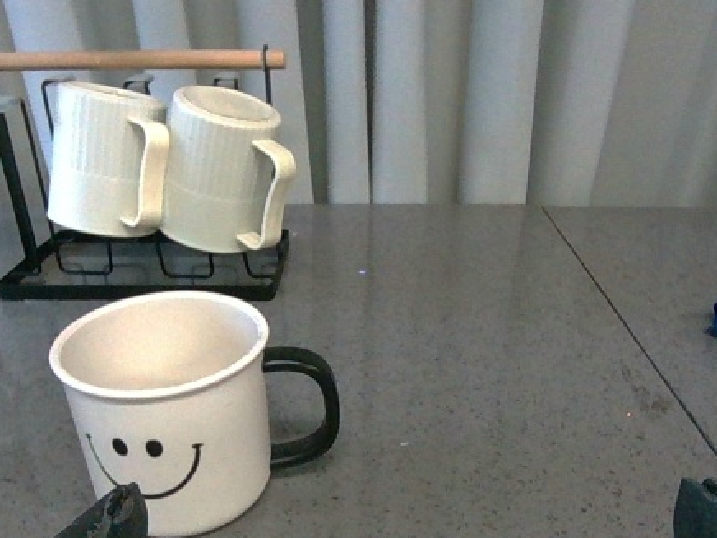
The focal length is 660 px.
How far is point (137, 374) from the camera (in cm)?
33.3
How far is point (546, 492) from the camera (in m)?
0.328
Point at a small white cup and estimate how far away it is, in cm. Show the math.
Location: (112, 135)
Opposite edges: (102, 234), (116, 88)
Apparent size = sqrt((116 - 102)**2 + (234 - 88)**2) = 147 px
Physical size ~ 10.2 cm
Distance = focal length * physical size / apparent size = 660 * 10.2 / 147 = 45.8 cm
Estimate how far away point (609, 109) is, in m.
0.691
